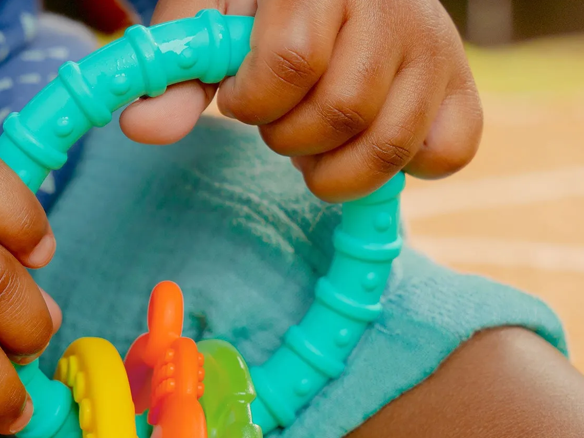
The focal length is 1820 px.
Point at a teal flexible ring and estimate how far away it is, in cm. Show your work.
Location: (151, 79)
Opposite edges: (81, 60), (333, 378)
Span in the image = sqrt((333 - 81)^2 + (378 - 60)^2) = 406 px
Real span: about 7.6 cm
Depth = focal length * real span / span in the image = 1820 * 7.6 / 406 = 34.1 cm
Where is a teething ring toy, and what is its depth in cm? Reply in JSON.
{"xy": [220, 408], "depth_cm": 33.6}
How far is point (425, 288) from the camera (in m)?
0.400
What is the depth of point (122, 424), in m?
0.326
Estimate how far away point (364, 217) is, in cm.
37.5
